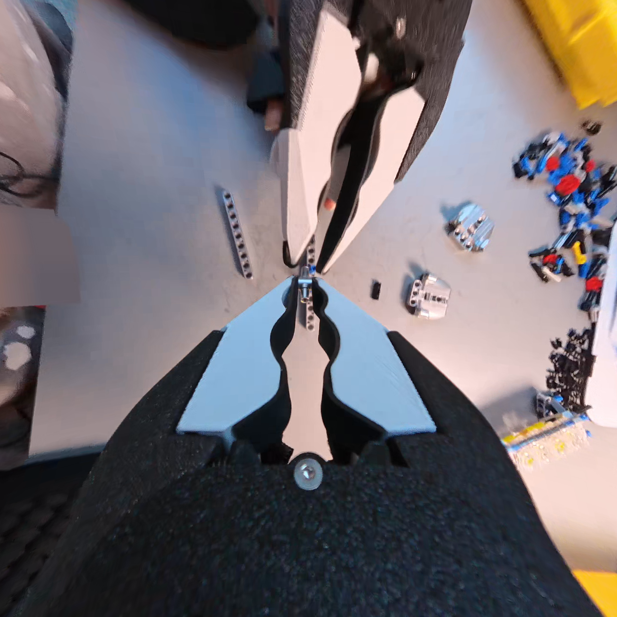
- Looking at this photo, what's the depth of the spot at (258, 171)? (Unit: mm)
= 217
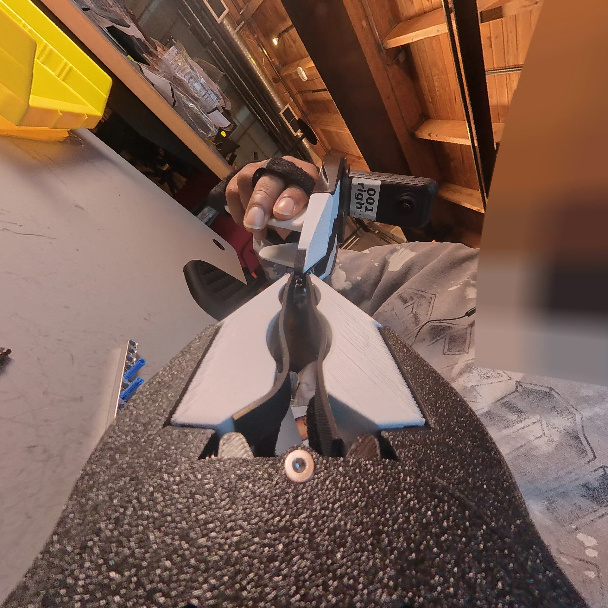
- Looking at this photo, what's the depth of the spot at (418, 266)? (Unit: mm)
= 404
